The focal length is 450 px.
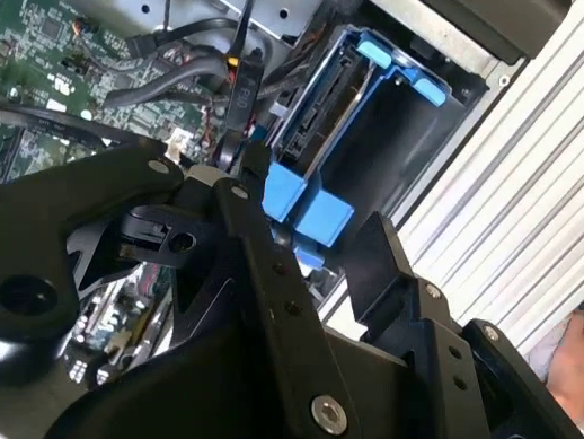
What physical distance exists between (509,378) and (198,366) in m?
0.072

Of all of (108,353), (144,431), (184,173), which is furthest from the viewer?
(108,353)

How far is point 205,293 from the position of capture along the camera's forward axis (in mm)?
100

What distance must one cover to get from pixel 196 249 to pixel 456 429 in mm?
66

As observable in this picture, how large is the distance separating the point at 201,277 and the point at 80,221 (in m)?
0.036

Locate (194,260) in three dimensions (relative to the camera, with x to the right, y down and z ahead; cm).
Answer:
(-2.3, 1.0, 10.7)

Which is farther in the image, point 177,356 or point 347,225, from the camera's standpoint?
point 347,225

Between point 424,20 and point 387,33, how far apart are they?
2.3cm

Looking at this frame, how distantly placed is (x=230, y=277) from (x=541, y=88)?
1.184 feet

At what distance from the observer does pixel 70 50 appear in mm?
325

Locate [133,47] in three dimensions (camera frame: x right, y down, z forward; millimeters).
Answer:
(-106, -115, 299)

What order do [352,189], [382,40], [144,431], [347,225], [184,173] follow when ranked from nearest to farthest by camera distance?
[144,431], [184,173], [382,40], [347,225], [352,189]

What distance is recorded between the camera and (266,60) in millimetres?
340

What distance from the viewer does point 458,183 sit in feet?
1.276

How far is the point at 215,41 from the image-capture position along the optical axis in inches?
12.88

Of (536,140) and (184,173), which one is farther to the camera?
(536,140)

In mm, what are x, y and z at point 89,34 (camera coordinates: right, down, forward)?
(-145, -133, 321)

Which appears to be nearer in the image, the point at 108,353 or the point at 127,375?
the point at 127,375

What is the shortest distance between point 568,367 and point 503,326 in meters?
0.253

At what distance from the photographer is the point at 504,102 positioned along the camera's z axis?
36.1 centimetres

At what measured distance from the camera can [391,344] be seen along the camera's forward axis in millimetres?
111

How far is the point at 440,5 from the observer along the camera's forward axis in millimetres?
179

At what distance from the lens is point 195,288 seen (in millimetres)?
108
